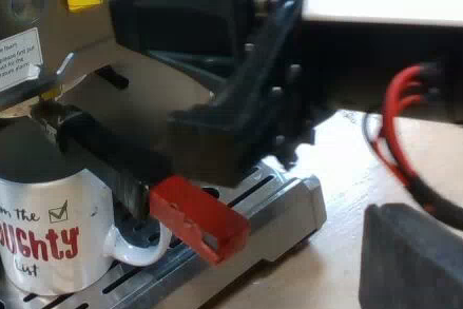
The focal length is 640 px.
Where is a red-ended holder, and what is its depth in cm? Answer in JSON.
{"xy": [199, 219], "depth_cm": 28.6}
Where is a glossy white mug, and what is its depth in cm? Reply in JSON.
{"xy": [59, 237], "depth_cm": 41.1}
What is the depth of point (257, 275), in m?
0.509
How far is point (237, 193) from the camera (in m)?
0.508
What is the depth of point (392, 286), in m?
0.105
